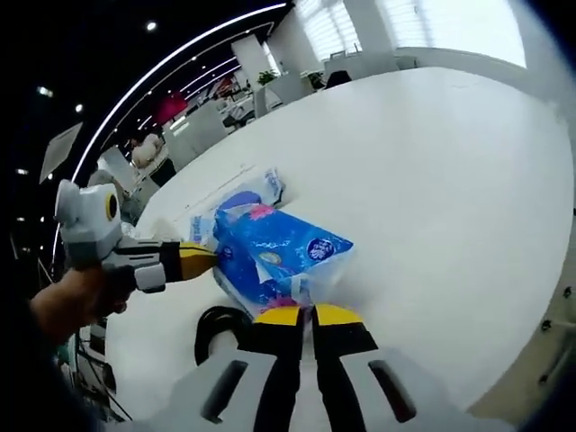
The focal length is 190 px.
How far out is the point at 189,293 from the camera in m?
0.26

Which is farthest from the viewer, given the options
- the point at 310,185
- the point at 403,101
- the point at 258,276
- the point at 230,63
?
the point at 230,63

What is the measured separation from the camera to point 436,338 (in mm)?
114

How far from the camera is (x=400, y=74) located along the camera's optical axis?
2.611 ft

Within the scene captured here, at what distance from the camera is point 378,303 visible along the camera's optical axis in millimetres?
162

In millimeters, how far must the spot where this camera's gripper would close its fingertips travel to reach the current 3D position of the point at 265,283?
40

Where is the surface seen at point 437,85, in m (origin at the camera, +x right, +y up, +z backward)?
(0.582, 0.576, -0.508)

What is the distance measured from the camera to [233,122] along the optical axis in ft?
7.14

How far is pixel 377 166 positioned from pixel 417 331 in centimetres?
25.6

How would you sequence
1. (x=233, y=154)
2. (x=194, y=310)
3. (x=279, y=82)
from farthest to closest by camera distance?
1. (x=279, y=82)
2. (x=233, y=154)
3. (x=194, y=310)

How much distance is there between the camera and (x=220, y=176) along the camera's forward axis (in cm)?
53.3

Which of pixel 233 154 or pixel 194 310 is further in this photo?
pixel 233 154

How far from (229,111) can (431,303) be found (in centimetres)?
283.3

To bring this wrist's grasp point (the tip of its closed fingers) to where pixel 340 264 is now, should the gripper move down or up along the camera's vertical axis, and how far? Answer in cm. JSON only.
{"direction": "up", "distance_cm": 2.1}

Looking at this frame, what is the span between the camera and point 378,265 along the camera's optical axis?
0.621 feet

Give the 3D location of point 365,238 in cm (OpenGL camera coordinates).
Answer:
(7.4, -2.4, -21.7)

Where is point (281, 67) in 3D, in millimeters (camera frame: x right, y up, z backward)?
(-628, 4313, -4085)

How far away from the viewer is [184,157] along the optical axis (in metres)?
1.01

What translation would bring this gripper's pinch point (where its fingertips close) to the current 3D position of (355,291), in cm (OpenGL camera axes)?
(4.3, -1.9, -5.3)

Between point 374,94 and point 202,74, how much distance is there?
19.482 feet

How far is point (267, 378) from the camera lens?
4.5 cm

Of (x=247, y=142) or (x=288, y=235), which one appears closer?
(x=288, y=235)

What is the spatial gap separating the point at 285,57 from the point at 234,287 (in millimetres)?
5703

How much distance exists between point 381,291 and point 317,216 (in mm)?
139

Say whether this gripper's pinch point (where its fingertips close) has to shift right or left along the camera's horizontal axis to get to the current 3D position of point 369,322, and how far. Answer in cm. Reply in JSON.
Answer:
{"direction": "right", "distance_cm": 5.1}

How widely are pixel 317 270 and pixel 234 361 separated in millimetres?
84
